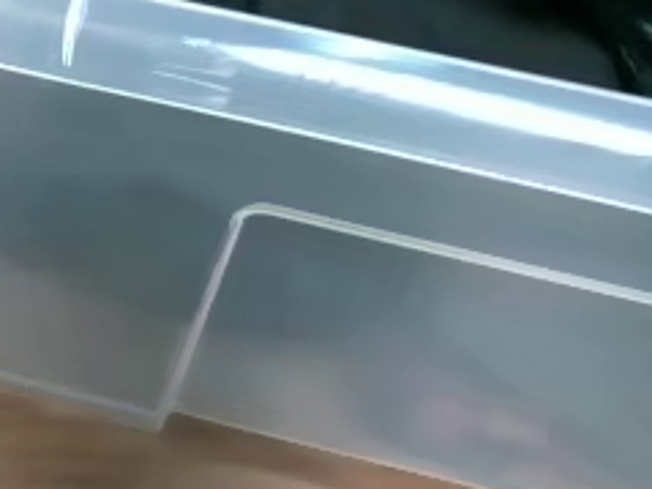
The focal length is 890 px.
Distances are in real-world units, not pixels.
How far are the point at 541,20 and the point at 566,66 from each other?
11 mm

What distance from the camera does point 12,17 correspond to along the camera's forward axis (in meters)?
0.11

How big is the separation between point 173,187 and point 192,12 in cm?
3.3

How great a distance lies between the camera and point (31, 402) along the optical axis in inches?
8.44

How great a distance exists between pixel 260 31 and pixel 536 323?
0.07 meters

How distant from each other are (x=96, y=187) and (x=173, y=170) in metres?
0.01

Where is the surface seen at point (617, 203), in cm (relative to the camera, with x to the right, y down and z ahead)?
(3.5, -0.5, 12.0)

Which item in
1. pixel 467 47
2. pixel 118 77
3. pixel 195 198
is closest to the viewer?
pixel 118 77

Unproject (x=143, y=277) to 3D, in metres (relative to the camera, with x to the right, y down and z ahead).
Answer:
(-0.033, 0.006, 0.160)

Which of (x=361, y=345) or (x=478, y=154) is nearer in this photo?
(x=478, y=154)

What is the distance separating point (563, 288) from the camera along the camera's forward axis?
14.8cm

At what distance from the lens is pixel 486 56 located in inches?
6.72

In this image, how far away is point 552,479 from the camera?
21.5 centimetres

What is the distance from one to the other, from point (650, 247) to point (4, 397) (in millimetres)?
152

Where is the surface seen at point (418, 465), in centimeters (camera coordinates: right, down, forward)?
(2.1, 5.3, 22.0)

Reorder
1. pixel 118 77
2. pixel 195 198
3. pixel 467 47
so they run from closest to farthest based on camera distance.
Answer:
pixel 118 77, pixel 195 198, pixel 467 47

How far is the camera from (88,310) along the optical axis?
175 millimetres

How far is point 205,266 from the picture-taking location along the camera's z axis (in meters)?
0.15

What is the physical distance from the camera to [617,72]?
0.572 ft

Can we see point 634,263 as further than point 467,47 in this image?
No

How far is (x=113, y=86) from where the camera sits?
4.36 inches

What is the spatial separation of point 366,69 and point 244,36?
0.052 ft

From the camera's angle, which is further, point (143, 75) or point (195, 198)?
point (195, 198)
